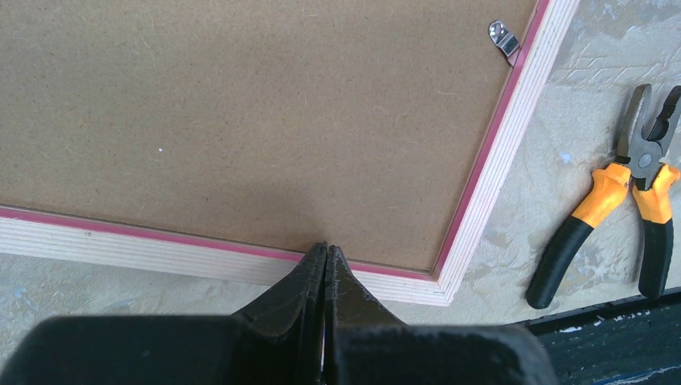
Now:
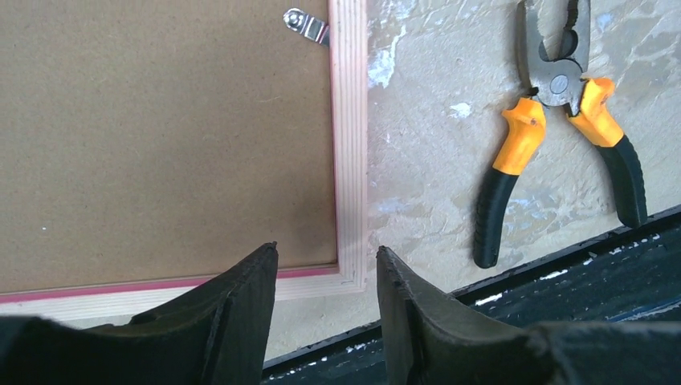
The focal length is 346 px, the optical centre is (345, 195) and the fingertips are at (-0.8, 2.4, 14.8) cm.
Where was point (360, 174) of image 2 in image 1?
[495, 190]
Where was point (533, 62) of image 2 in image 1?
[635, 136]
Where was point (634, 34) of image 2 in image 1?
out of view
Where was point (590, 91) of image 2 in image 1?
[664, 173]
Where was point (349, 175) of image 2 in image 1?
[486, 188]
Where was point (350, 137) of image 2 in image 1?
[502, 152]
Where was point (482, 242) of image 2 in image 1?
[544, 282]
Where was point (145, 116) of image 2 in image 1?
[332, 66]
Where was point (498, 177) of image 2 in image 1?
[577, 225]
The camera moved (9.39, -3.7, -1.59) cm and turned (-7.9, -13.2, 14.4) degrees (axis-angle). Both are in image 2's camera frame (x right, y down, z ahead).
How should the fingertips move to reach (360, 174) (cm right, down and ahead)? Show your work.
In image 1: (495, 190)
Lens distortion: small
Corrected for the turn = (495, 190) rotated by (7.9, 13.2, -14.4) degrees = (592, 83)
Shift in x = 592 - 360 = 232 px
Pixels from centre = 592 - 345 = 247 px
Depth = (focal length × move right - pixels from centre × move ahead) / shift = (346 × 9.39 - 247 × (-1.59)) / 232 = (3248.94 - (-392.73)) / 232 = 3641.67 / 232 = 15.7 cm
Right of the camera = (x - centre x) × depth / focal length = (360 - 345) × 15.7 / 346 = 0.7 cm
Down from the camera = (y - centre y) × depth / focal length = (174 - 195) × 15.7 / 346 = -1.0 cm
Offset = (right, down, depth) - fingertips = (0.7, -1.0, 15.7) - (-0.8, 2.4, 14.8) = (1.5, -3.4, 0.9) cm
Between the fingers? no
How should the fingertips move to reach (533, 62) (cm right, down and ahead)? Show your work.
In image 1: (635, 136)
Lens distortion: small
Corrected for the turn = (635, 136) rotated by (7.9, 13.2, -14.4) degrees = (789, -47)
Shift in x = 789 - 533 = 256 px
Pixels from centre = 789 - 345 = 444 px
Depth = (focal length × move right - pixels from centre × move ahead) / shift = (346 × 9.39 - 444 × (-1.59)) / 256 = (3248.94 - (-705.96)) / 256 = 3954.9 / 256 = 15.4 cm
Right of the camera ≈ 8.4 cm
Down from the camera ≈ -6.1 cm
Offset = (right, down, depth) - fingertips = (8.4, -6.1, 15.4) - (-0.8, 2.4, 14.8) = (9.2, -8.5, 0.6) cm
Between the fingers? no
